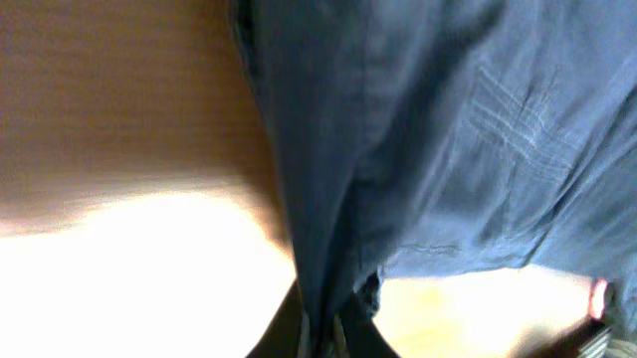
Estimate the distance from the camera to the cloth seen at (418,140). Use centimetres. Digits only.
15.4
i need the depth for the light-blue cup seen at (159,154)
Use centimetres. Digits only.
no light-blue cup in view
